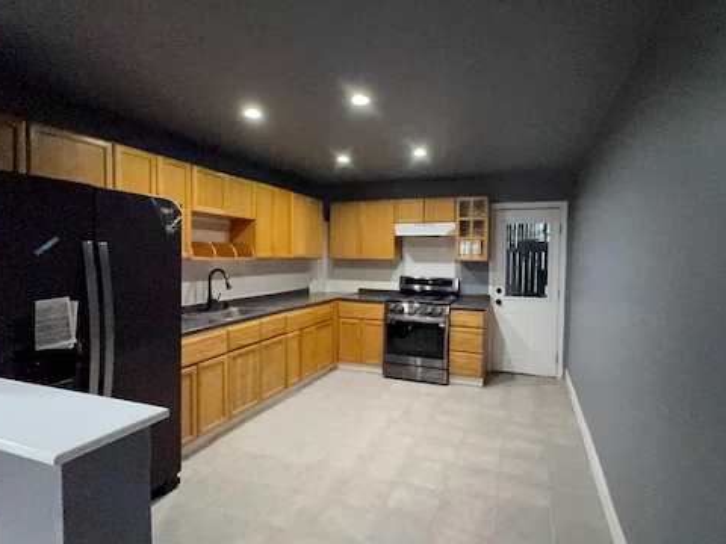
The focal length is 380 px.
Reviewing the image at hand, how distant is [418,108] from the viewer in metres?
2.61

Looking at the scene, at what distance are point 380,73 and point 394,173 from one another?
101 inches

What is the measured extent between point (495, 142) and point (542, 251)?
184 centimetres

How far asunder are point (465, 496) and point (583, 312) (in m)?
1.98

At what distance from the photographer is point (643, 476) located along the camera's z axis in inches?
60.3

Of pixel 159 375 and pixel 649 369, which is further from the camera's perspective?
pixel 159 375

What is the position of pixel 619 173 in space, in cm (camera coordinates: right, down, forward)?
(150, -58, 213)

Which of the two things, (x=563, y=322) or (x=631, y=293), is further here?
(x=563, y=322)

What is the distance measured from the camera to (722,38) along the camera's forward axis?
39.4 inches

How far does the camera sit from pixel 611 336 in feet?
7.14

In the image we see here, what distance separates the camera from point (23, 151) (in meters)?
2.32

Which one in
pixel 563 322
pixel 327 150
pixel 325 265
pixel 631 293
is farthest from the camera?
pixel 325 265

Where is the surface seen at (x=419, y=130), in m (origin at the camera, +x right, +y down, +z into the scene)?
(0.47, -1.14, 3.07)

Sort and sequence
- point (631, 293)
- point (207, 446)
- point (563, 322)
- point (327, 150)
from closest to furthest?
point (631, 293)
point (207, 446)
point (327, 150)
point (563, 322)

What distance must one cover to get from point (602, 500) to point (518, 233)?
317 centimetres

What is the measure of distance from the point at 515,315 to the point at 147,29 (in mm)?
4407

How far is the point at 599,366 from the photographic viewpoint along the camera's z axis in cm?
249

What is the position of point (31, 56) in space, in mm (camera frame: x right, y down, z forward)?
(-1731, -1133, 2150)

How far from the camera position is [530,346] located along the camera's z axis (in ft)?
15.2

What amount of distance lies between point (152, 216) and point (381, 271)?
3.48 metres

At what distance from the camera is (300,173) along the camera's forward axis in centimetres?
483

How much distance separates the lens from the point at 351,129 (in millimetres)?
3098

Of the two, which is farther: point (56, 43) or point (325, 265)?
point (325, 265)
